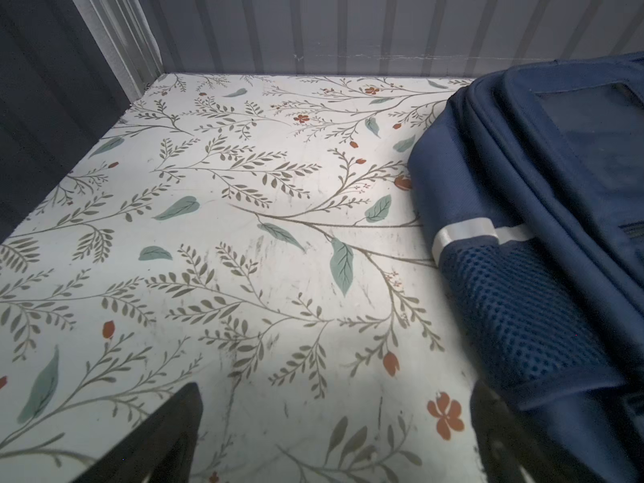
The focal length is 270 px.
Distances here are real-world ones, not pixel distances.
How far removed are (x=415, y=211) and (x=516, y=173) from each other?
6.5cm

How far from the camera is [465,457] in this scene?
11.4cm

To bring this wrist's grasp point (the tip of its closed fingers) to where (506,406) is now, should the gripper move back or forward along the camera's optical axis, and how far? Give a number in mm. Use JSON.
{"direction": "back", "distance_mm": 19}

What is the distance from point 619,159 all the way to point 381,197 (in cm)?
15.2

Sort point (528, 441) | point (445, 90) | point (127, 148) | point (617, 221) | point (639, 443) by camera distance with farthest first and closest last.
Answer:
point (445, 90)
point (127, 148)
point (617, 221)
point (639, 443)
point (528, 441)

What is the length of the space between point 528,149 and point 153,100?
0.357m

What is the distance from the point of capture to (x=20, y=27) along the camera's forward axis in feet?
0.820

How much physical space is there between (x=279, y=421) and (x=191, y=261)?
10.7cm

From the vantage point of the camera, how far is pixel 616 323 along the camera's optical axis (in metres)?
0.106

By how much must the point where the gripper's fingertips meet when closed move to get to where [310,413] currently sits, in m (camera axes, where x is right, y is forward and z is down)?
(-0.009, 0.034, 0.024)

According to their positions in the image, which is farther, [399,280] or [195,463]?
[399,280]

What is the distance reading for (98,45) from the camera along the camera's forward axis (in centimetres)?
32.5

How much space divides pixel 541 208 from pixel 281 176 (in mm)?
177

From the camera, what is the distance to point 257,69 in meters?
0.380

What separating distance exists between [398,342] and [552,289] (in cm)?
7.8

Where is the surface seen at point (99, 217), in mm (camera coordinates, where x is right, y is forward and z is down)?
(-163, 208, -17)

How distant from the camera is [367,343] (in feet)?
0.474

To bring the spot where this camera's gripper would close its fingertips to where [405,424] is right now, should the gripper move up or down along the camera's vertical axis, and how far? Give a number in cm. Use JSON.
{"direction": "down", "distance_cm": 2.8}

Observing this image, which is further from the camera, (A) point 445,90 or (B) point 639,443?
(A) point 445,90

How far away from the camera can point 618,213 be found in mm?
139

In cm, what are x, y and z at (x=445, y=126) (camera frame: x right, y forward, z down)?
(8.9, 19.1, -7.7)

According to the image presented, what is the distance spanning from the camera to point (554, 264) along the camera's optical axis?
0.438ft

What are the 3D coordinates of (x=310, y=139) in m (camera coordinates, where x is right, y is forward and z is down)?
(-0.010, 0.255, -0.089)

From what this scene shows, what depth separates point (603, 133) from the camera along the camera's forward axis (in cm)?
17.6

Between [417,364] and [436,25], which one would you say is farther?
[436,25]

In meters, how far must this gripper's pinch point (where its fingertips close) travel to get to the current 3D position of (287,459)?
0.048

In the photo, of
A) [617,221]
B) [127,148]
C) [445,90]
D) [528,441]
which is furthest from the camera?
[445,90]
